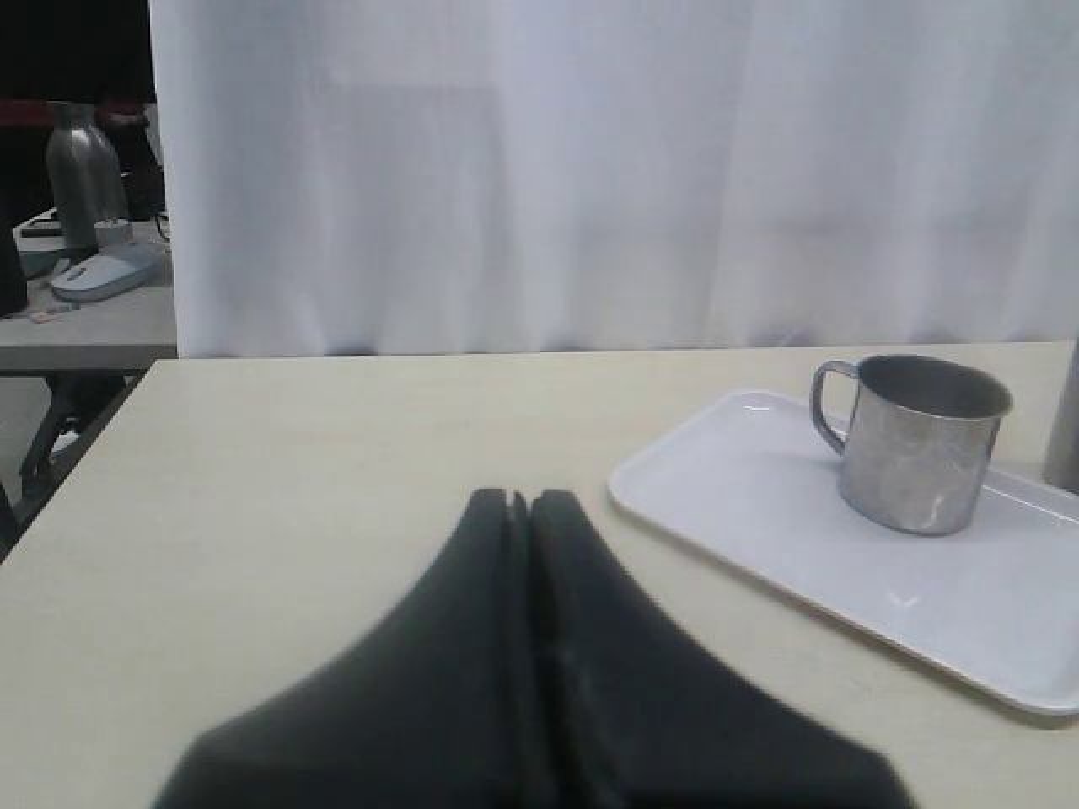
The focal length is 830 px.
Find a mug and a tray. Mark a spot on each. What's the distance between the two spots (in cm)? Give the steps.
Mug: pixel (916, 450), depth ≈ 46.4 cm
Tray: pixel (980, 602), depth ≈ 43.9 cm
Offset across the image ≈ 8.0 cm
Depth offset = 46.4 − 43.9 = 2.5 cm
Distance = √(offset across the image² + depth offset²) = √(8.0² + 2.5²) = 8.4 cm
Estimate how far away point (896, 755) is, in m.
0.353
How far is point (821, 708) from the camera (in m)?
0.376
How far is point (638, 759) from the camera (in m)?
0.055
